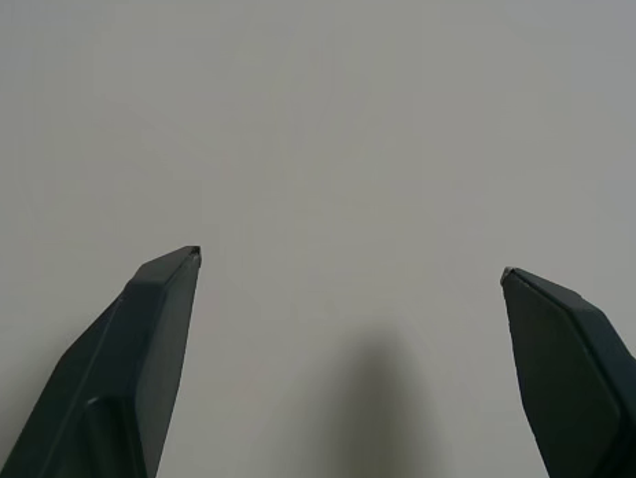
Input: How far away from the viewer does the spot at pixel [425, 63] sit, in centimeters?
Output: 19.5cm
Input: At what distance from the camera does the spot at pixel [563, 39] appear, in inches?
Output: 8.0in
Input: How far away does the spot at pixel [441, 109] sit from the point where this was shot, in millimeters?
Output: 186mm
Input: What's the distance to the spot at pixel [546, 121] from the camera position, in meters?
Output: 0.188m
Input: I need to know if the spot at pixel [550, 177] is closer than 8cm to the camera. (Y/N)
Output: N
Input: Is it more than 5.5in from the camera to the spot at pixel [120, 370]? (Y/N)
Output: N
